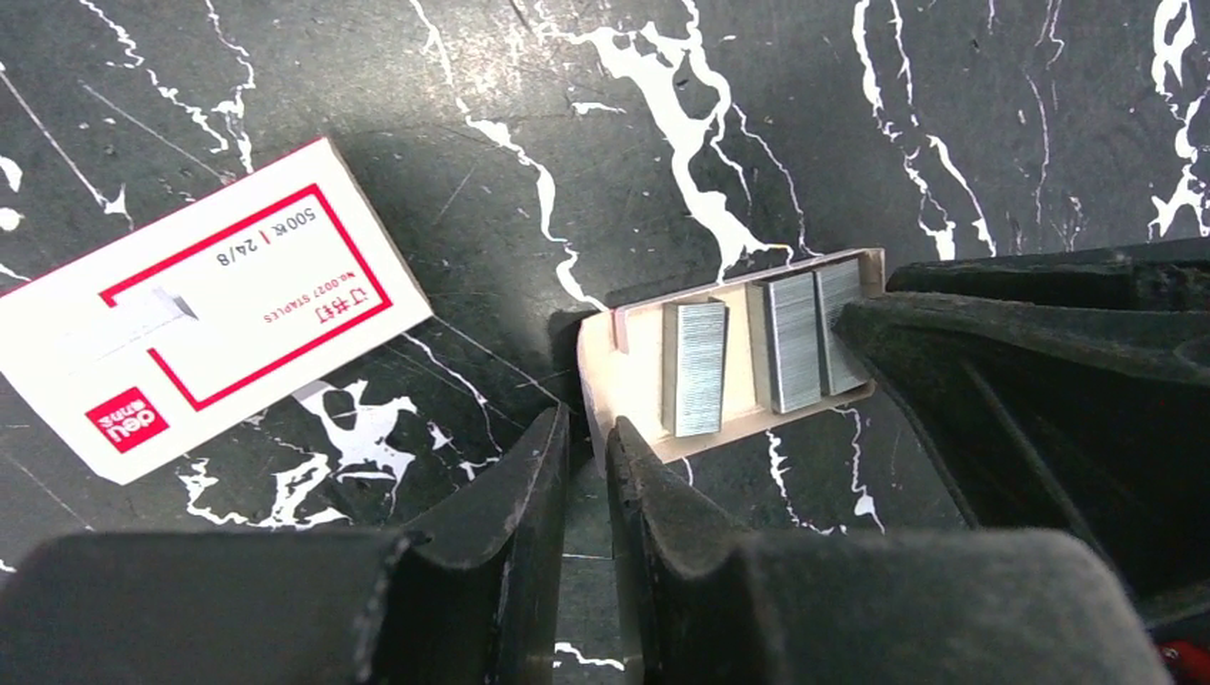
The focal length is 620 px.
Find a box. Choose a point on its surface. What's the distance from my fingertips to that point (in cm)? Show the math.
Where the fingertips would meet: at (584, 422), depth ≈ 14.9 cm
Box: at (194, 320), depth ≈ 11.3 cm
Forward = object depth − fingertip depth = 11.3 − 14.9 = -3.6 cm
Right of the fingertips ≈ -7.1 cm
Down from the fingertips ≈ -2.3 cm
Distance = √(forward² + right² + down²) = √((-3.6)² + (-7.1)² + (-2.3)²) = 8.3 cm
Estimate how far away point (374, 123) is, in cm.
12.3
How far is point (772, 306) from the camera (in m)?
0.152
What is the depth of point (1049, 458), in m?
0.113
